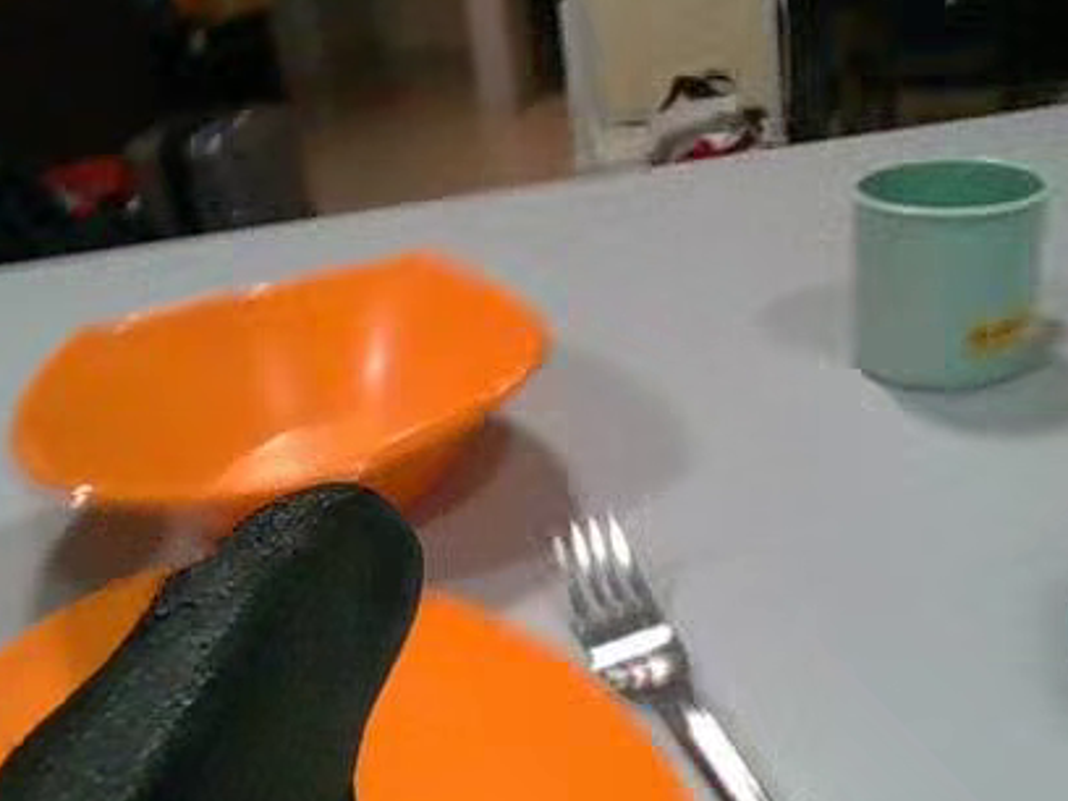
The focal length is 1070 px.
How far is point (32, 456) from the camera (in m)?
0.34
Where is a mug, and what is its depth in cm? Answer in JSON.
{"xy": [951, 231], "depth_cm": 38.3}
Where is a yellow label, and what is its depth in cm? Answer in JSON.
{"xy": [993, 336], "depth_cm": 41.0}
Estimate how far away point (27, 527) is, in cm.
40.0
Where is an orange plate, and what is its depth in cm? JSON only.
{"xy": [223, 401], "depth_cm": 41.7}
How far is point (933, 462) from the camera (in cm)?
38.5
